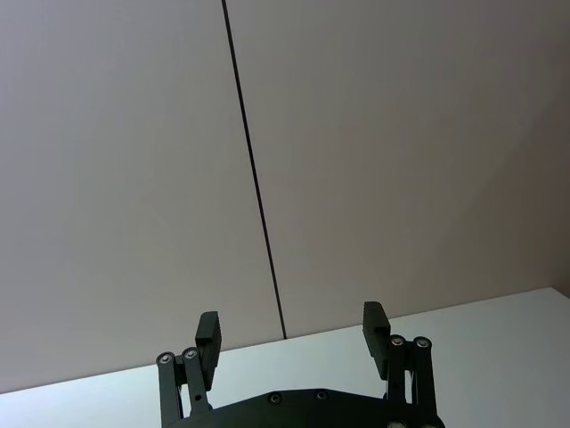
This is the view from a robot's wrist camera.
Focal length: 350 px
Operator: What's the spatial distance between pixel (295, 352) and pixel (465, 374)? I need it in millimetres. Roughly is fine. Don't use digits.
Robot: two hundred fourteen millimetres
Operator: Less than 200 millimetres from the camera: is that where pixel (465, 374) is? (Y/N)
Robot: N
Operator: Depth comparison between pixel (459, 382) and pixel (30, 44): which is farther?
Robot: pixel (459, 382)
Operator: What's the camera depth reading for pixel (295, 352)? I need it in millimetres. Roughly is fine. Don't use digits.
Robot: four hundred eighty-seven millimetres
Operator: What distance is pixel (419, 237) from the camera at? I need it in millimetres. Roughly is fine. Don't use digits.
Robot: four hundred seventy-nine millimetres
